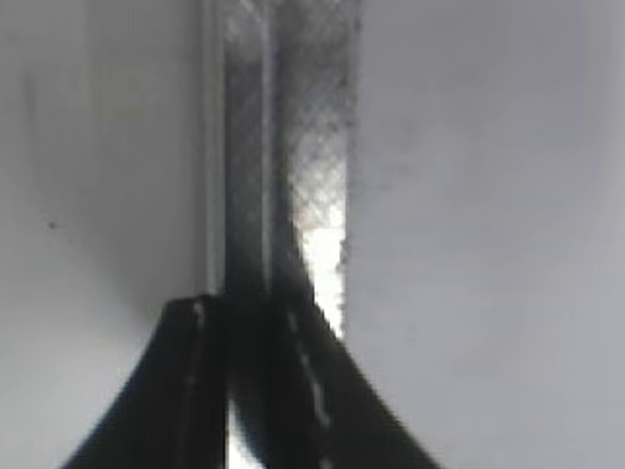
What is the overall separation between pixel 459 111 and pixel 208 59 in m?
0.033

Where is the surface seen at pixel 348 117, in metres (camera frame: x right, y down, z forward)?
(0.004, -0.014, 0.116)

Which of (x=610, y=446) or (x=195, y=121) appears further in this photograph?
(x=610, y=446)

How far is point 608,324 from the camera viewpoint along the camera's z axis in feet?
0.467

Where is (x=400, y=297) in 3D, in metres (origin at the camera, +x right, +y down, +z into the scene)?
(0.011, 0.008, 0.129)

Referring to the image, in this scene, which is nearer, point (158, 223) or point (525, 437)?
point (158, 223)

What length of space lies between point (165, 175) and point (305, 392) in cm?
3.5

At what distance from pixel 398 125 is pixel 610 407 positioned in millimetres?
57

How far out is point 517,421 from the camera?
145 millimetres

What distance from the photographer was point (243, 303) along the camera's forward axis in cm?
11.8

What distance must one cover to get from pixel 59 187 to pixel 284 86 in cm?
3.0

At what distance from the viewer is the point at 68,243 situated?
0.388 feet

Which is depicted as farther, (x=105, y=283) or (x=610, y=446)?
(x=610, y=446)

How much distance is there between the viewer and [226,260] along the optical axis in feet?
0.383

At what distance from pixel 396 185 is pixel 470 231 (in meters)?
0.013

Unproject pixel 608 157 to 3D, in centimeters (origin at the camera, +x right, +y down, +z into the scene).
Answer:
(3.9, -1.0, 13.1)

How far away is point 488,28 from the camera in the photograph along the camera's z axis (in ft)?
0.387

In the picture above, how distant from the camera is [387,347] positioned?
13.2cm

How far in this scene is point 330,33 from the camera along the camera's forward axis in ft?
0.363

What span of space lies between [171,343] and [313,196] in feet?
0.083

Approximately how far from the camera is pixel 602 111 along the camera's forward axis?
5.04 inches
